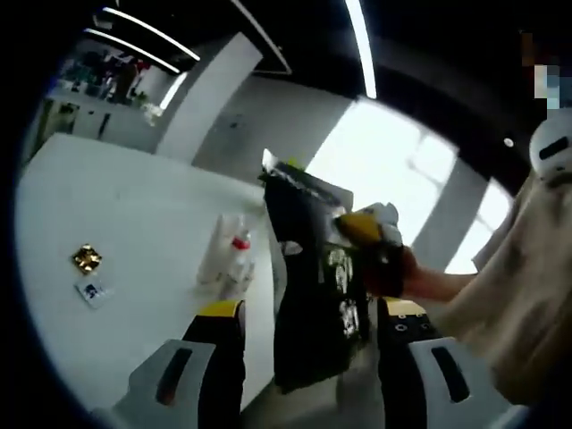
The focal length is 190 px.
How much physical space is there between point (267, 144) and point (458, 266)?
10.782 ft

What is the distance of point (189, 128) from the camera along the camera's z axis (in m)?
2.16

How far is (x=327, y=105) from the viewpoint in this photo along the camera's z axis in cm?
247.6

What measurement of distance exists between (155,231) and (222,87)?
9.067 feet

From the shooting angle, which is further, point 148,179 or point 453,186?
point 453,186

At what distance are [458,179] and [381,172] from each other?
1.14 meters

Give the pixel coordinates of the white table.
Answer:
(134, 206)

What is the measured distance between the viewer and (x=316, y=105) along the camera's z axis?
2517 millimetres

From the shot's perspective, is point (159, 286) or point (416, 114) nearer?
point (159, 286)

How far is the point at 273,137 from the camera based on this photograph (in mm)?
2706

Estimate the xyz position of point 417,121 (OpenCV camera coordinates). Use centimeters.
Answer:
(158.2, -138.4, 203.9)

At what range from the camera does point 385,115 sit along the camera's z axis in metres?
2.21

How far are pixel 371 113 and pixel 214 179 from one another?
7.491 ft

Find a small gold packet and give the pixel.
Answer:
(87, 258)

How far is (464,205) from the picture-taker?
1833 mm

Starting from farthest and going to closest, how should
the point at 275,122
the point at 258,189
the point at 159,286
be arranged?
1. the point at 275,122
2. the point at 258,189
3. the point at 159,286

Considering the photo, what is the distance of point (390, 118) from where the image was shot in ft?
7.18

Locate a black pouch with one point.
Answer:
[313,286]

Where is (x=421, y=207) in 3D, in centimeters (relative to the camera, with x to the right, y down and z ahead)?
(147.2, -15.6, 206.6)

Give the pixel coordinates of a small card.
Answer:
(92, 292)

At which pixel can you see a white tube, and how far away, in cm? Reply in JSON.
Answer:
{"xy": [214, 250], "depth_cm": 29.8}

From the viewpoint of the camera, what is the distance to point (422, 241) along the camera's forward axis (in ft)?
6.72
